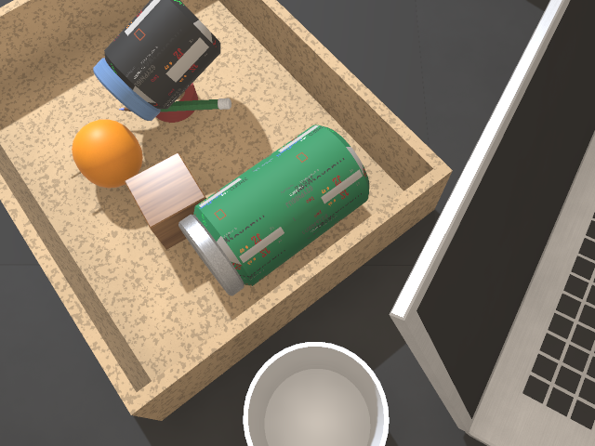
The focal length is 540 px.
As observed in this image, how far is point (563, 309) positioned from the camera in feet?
1.45

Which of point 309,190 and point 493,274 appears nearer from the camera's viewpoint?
point 493,274

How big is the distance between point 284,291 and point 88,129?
231mm

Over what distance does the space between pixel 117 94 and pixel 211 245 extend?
162 mm

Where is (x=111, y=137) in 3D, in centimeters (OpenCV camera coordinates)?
(-16.3, -7.5, 46.9)

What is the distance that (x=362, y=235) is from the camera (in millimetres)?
410

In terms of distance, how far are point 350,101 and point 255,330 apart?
21.9cm

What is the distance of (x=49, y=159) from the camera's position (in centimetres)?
53.3

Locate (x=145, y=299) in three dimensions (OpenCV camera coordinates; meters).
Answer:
(-0.134, 0.067, 0.472)

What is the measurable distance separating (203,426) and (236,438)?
29 millimetres

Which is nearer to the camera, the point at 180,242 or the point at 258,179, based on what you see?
the point at 258,179

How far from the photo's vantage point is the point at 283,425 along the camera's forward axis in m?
0.43

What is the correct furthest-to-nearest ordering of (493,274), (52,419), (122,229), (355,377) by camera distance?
(122,229) > (52,419) > (355,377) > (493,274)

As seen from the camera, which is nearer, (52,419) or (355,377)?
(355,377)

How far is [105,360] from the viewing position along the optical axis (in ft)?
1.25

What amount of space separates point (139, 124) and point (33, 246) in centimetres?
17.9

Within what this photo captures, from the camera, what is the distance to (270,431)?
42.5cm

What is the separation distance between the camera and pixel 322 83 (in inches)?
19.99

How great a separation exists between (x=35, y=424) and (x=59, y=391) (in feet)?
0.10

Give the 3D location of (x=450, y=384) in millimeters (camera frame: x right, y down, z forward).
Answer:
(95, 100, 334)

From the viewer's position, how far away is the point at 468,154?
51.8cm

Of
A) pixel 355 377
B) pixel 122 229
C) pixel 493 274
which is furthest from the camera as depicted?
pixel 122 229

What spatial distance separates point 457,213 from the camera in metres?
0.26
